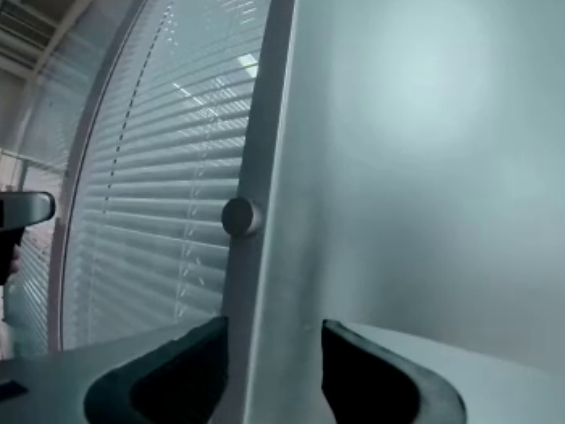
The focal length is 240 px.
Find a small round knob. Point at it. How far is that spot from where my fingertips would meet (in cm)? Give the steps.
Where the fingertips would meet: pixel (262, 312), depth ≈ 10.7 cm
Small round knob: pixel (238, 216), depth ≈ 18.8 cm
Forward = object depth − fingertip depth = 18.8 − 10.7 = 8.1 cm
Right of the fingertips ≈ -2.4 cm
Down from the fingertips ≈ -3.9 cm
Straight-line distance = √(forward² + right² + down²) = √(8.1² + (-2.4)² + (-3.9)²) = 9.3 cm
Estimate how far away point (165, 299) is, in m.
0.250
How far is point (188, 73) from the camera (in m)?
0.314
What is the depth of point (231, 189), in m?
0.237
